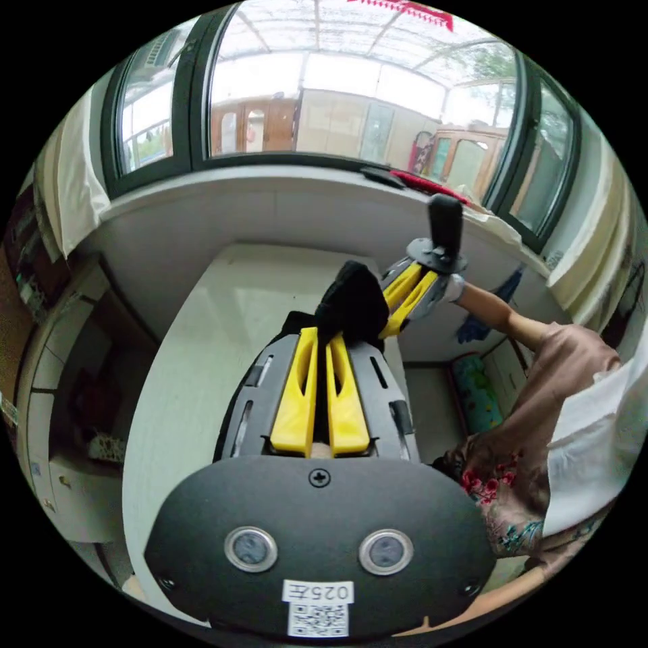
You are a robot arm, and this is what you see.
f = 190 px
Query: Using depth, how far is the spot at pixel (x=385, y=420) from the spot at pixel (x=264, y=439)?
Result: The actual distance between the spot at pixel (x=385, y=420) and the spot at pixel (x=264, y=439) is close to 0.047 m.
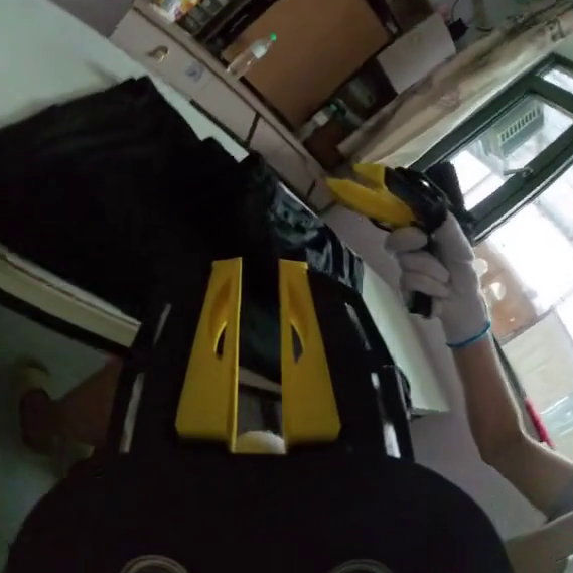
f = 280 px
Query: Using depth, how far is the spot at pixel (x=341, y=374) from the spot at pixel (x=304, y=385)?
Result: The actual distance between the spot at pixel (x=341, y=374) and the spot at pixel (x=304, y=385) is close to 0.011 m.
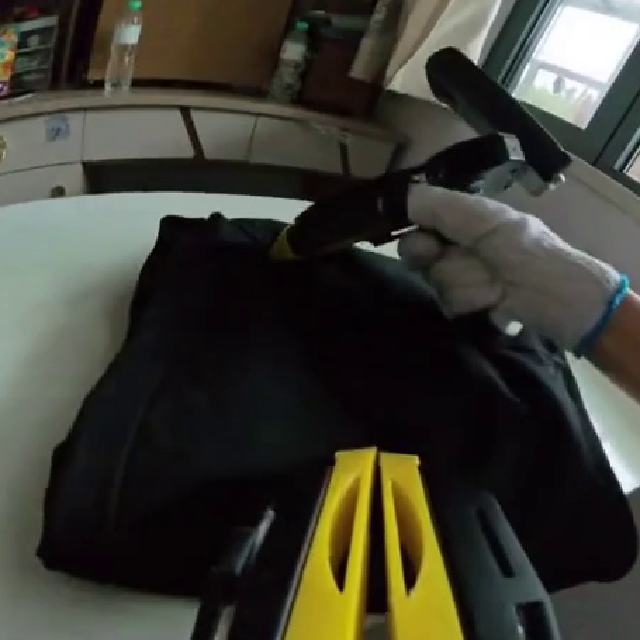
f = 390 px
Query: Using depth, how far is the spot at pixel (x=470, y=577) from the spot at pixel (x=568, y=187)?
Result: The actual distance between the spot at pixel (x=470, y=577) and the spot at pixel (x=568, y=187) is close to 1.009 m.
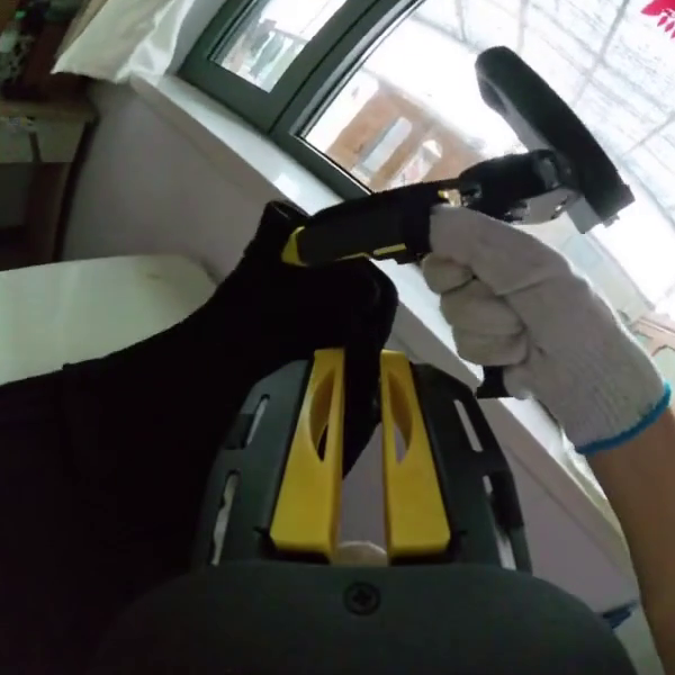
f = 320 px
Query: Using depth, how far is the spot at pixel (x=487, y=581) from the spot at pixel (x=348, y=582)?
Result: The actual distance between the spot at pixel (x=487, y=581) and the spot at pixel (x=348, y=582) is close to 0.025 m.
